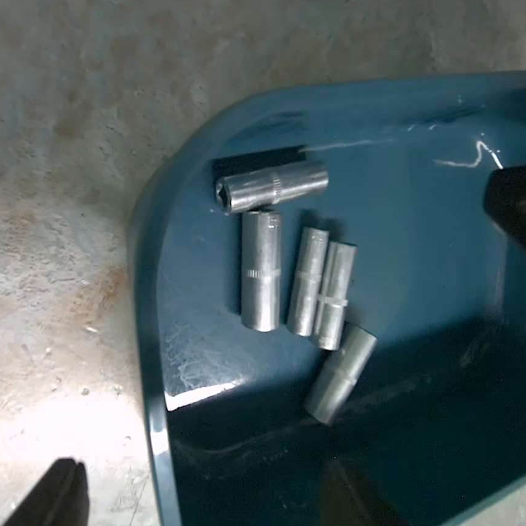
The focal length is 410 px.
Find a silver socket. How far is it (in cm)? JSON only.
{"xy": [340, 371], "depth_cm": 20.1}
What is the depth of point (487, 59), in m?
0.225
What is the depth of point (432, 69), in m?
0.211
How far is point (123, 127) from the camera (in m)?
0.157
